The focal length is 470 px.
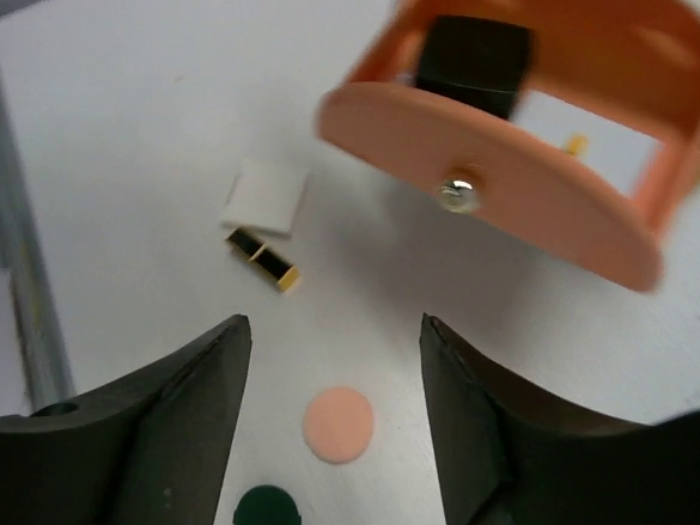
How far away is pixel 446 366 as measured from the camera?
11.1 cm

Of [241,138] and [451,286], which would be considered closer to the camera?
[451,286]

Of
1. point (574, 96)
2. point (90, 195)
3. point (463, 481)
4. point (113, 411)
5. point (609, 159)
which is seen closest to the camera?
point (113, 411)

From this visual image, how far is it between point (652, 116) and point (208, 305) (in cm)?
38.0

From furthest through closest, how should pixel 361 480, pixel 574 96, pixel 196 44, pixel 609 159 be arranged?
pixel 196 44
pixel 361 480
pixel 574 96
pixel 609 159

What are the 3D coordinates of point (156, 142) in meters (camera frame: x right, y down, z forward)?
(-0.221, -0.136, 0.538)

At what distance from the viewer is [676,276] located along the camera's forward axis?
0.411m

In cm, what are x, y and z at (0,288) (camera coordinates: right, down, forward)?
(-35.7, 2.7, 47.6)

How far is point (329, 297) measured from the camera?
0.439 metres

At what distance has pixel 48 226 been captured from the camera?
0.506m

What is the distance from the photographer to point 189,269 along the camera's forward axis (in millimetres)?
466

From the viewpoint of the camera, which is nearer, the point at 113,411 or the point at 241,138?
the point at 113,411

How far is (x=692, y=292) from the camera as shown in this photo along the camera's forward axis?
0.405 m

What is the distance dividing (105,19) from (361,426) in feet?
2.045

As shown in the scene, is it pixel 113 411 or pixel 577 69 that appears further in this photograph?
pixel 577 69

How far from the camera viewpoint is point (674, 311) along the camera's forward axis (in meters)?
0.399

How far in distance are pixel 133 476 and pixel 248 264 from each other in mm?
397

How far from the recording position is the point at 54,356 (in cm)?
44.3

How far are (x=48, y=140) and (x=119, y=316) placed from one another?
0.259m

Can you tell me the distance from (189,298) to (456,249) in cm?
26.1

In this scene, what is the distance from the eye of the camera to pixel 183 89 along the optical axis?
1.860 feet

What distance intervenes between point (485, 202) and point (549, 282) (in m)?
0.209

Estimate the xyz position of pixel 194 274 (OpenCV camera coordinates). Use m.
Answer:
(-0.153, 0.012, 0.463)
